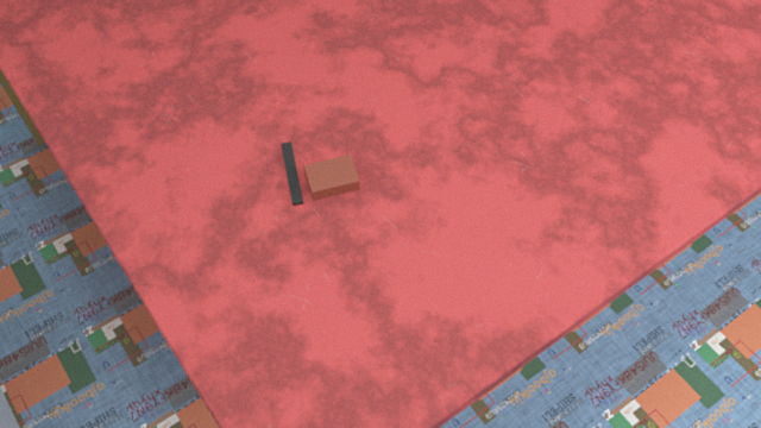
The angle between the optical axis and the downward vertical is 32°.
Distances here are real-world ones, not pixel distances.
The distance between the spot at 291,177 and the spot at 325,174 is 4.4 cm.
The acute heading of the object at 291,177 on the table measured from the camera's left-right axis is 78°.
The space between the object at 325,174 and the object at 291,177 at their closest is 0.8 cm.
